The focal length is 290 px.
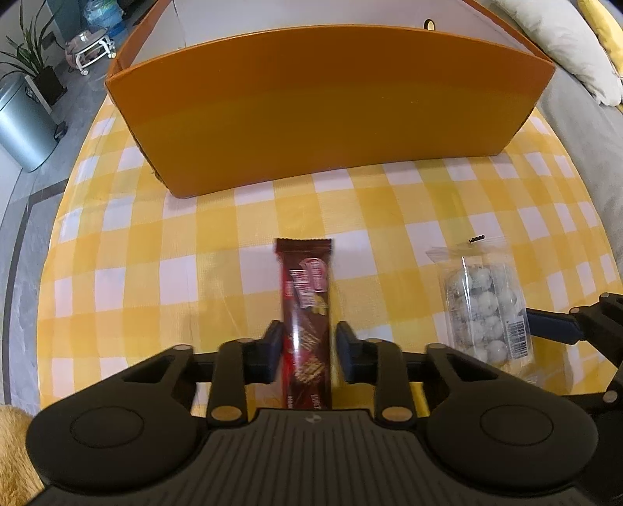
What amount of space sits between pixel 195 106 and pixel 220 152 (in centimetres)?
4.0

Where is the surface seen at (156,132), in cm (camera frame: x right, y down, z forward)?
(-8.8, -7.2, 13.5)

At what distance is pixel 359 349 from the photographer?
10.7 centimetres

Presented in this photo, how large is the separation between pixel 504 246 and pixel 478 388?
16.7cm

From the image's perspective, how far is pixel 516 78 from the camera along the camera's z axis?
0.134 m

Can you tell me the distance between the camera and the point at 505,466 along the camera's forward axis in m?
0.036

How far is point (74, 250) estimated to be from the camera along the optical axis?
0.178m

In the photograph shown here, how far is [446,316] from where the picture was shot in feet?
0.555

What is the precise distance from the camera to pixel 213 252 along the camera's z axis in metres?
0.182

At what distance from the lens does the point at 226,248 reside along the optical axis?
0.183 m

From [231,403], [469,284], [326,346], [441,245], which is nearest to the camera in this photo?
[231,403]

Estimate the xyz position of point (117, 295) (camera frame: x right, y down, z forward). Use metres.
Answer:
(-0.135, 0.024, 0.168)

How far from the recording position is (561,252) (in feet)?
0.615

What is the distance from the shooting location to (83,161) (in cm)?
21.4

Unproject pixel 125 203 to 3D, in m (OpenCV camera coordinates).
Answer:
(-0.150, -0.046, 0.195)

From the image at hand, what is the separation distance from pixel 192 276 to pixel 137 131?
96 millimetres

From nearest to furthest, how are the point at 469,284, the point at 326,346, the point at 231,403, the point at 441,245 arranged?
the point at 231,403 → the point at 326,346 → the point at 469,284 → the point at 441,245

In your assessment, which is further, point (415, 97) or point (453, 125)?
point (453, 125)

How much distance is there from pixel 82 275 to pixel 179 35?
0.843 ft

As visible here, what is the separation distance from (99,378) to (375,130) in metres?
0.251

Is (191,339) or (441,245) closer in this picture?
(191,339)

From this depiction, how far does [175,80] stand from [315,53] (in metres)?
0.069

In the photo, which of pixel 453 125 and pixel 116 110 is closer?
pixel 453 125
